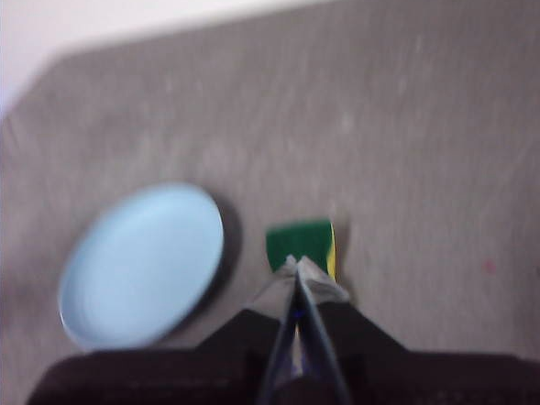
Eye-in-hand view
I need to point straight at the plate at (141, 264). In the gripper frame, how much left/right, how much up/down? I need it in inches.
left 7.1 inches, down 7.1 inches

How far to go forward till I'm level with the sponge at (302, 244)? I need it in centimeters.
22.7 centimeters

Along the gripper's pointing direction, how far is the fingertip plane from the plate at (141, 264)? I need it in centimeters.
30.1 centimeters

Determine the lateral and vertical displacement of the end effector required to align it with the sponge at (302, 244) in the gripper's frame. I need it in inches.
right 0.2 inches, down 4.5 inches

